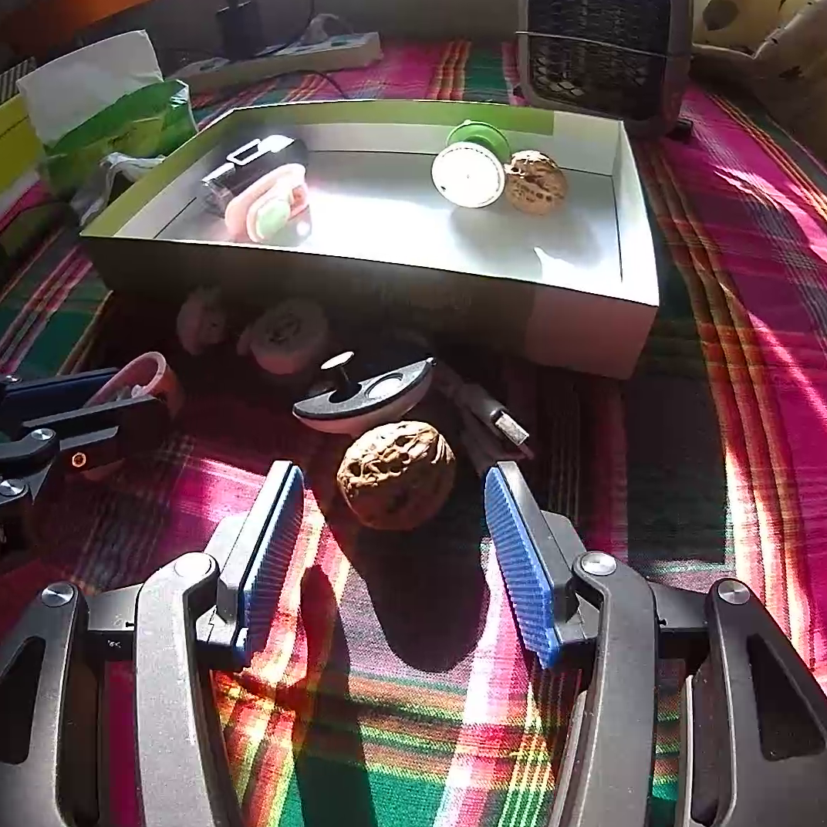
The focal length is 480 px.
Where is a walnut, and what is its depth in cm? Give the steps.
Pixel: (395, 475)
Edge pixels: (348, 506), (447, 444)
Span in the image = √((447 − 348)² + (506 − 444)²) = 117 px
True span ≈ 2.9 cm
Distance = focal length × true span ÷ span in the image = 480 × 2.9 ÷ 117 = 11.9 cm
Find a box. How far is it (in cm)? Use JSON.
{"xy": [562, 287], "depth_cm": 12.7}
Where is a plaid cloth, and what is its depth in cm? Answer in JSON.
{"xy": [794, 437], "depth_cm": 12.2}
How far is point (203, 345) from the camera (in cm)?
16.8
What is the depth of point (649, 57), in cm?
21.7
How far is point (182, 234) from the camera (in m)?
0.236
